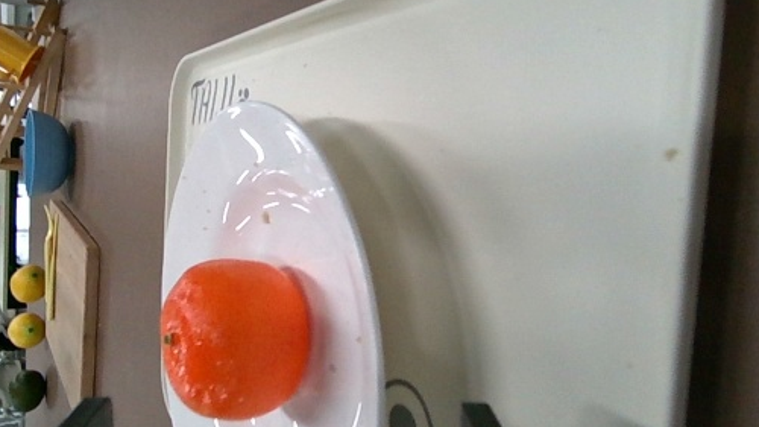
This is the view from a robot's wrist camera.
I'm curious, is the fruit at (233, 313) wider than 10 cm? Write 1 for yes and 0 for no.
0

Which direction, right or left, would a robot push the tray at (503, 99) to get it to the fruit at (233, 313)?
left

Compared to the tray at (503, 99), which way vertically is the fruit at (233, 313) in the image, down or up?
down

